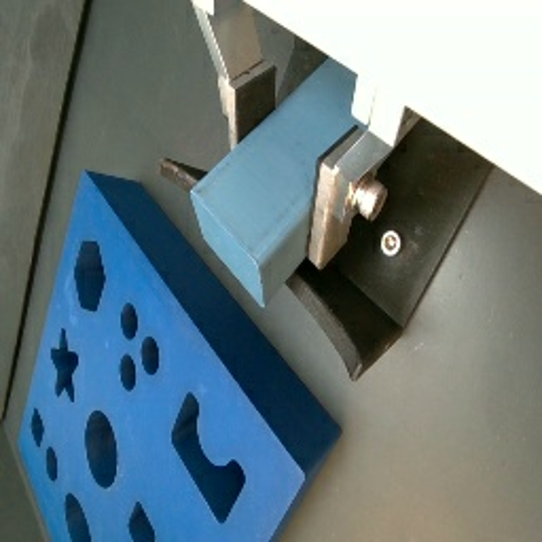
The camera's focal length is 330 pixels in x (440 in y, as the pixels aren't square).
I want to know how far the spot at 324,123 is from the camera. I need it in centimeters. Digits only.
14.4

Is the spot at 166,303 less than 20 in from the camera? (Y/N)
Y

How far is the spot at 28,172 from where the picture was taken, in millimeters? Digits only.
367

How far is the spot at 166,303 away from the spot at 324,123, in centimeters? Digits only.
12.1

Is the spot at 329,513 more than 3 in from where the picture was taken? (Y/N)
Y

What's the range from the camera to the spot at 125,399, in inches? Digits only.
8.9

